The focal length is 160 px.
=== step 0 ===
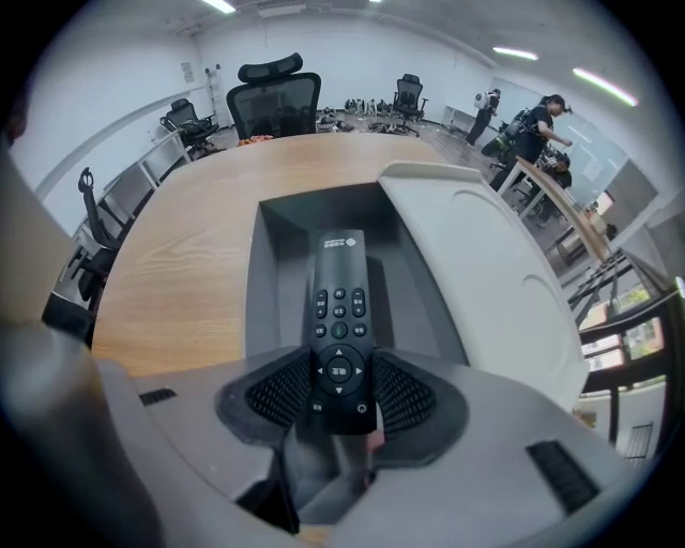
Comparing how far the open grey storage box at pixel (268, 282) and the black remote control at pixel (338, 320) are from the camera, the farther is the open grey storage box.
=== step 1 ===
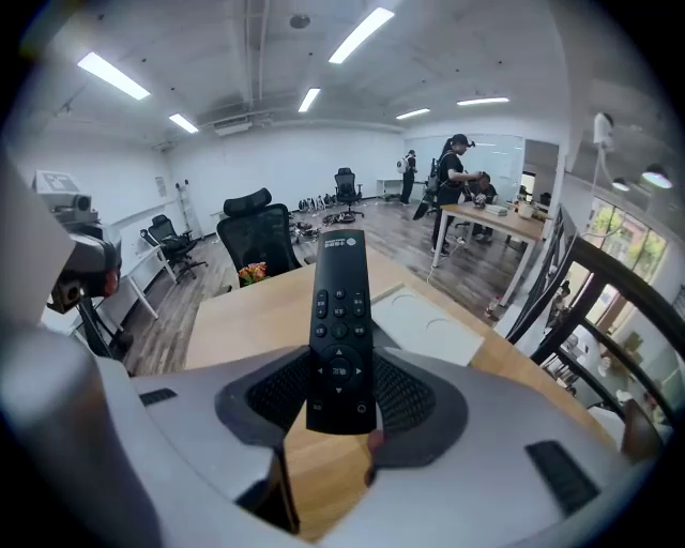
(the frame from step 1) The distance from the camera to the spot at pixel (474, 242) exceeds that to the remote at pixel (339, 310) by 89.2 inches.
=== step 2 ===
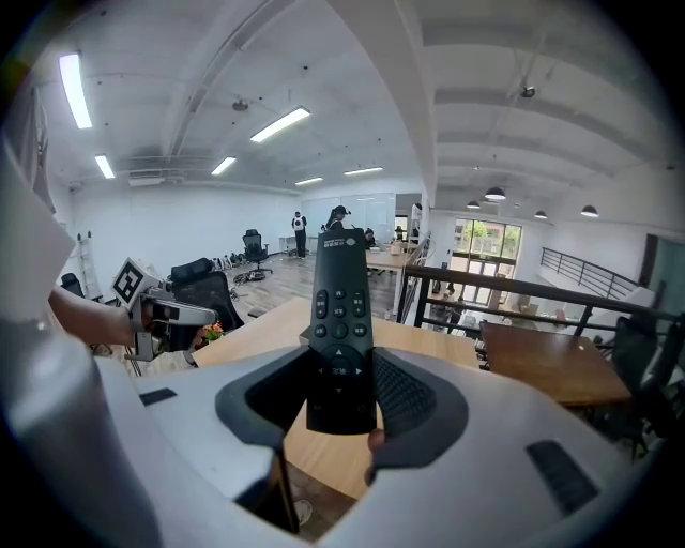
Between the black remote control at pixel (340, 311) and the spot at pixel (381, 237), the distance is 216.5 inches.
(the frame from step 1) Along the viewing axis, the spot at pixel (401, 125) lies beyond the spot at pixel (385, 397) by 164.8 inches.
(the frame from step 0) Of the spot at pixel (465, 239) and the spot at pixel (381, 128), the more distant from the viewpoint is the spot at pixel (381, 128).
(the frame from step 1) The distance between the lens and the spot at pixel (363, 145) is 182.1 inches.
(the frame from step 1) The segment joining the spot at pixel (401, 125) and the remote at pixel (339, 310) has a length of 268.4 inches.
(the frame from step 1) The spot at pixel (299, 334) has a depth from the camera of 16.0 inches.
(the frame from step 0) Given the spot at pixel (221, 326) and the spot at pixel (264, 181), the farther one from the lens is the spot at pixel (264, 181).
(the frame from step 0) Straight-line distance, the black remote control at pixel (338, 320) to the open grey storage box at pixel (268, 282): 2.8 inches.
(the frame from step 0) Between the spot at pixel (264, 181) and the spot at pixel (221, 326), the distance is 9.5 inches.
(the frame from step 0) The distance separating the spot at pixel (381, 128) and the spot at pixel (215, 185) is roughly 139.6 inches.
